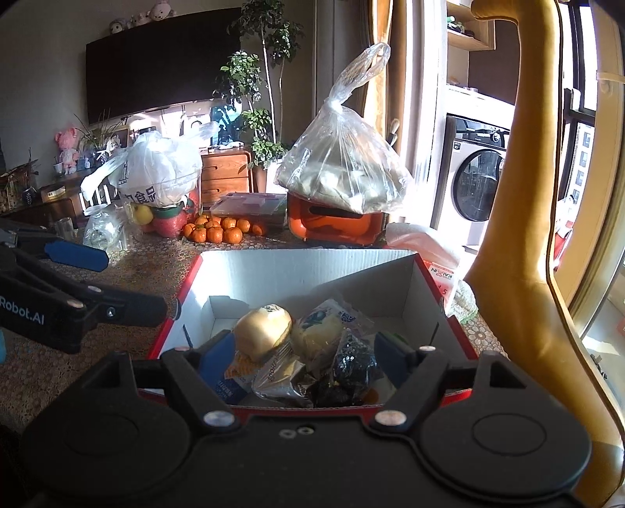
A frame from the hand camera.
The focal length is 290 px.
Okay, how far behind the spot at pixel (243, 244) does the spot at pixel (288, 136) sit?
1.14 m
Range to the spot at pixel (473, 95)?
1.25 m
I'd like the distance from the camera to the spot at pixel (254, 225).
0.63 m
From this vantage point, how far off is the spot at pixel (495, 92)?
1.47 m
In this image, is the spot at pixel (415, 85) over 3 m away from the camera?
no
How far is the spot at pixel (254, 225) located from the spot at pixel (136, 103)?
1.74 m
How far is the spot at pixel (288, 136) away from the spot at pixel (495, 92)?
1.54 m
What's the range from the camera to the spot at pixel (136, 103)?
1.52 m
